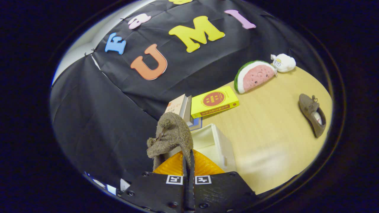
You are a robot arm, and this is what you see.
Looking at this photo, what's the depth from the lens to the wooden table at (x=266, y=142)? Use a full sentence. The camera sees the wooden table at (x=266, y=142) at a depth of 23.9 centimetres.
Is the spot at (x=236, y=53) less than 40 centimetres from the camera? no
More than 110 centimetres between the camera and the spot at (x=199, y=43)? no
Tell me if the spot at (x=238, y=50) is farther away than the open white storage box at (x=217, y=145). yes
